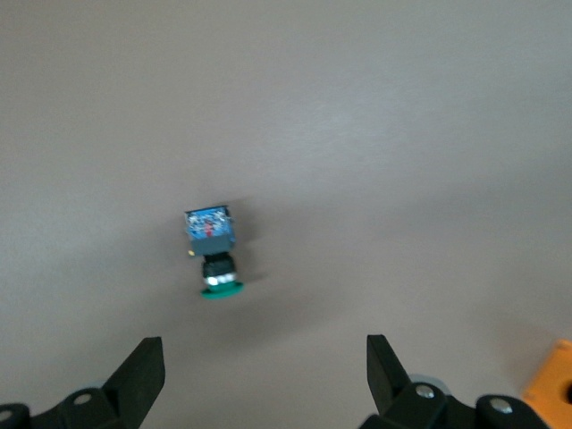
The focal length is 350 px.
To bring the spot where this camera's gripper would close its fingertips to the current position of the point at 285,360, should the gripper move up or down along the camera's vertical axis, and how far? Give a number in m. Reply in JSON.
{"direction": "down", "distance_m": 0.079}

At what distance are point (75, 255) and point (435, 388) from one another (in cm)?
32.4

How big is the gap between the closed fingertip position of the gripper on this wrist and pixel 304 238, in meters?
0.16

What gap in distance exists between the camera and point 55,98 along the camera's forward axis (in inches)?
11.99

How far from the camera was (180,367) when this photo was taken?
0.33 m

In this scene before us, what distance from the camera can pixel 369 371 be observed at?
0.14m

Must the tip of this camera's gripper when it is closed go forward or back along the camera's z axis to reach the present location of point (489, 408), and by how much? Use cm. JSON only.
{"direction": "back", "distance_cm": 7.0}

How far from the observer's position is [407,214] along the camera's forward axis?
1.039ft

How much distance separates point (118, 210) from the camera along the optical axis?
12.41 inches

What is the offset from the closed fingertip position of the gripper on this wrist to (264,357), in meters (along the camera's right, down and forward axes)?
(-0.012, 0.076, 0.166)

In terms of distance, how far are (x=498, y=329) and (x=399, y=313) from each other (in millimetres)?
97

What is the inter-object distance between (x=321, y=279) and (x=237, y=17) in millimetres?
244

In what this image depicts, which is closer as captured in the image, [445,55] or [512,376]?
[445,55]

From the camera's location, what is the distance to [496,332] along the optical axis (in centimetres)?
32.8

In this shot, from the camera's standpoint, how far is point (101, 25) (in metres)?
0.30

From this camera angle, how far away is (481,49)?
0.30 metres

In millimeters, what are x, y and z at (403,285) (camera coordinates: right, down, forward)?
(108, 65, 323)

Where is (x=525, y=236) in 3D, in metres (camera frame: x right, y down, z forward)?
(0.222, 0.019, 0.319)

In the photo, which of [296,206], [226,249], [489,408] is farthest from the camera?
[296,206]

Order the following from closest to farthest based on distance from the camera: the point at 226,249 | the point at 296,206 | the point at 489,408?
the point at 489,408, the point at 226,249, the point at 296,206

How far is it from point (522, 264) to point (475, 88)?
0.554 feet

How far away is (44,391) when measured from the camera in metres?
0.33

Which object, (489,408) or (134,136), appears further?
(134,136)

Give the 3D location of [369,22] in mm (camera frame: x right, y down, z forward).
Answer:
(71, -168, 299)

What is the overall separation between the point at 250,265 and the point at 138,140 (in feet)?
0.50

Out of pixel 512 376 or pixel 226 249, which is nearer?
pixel 226 249

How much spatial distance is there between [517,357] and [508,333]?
26 mm
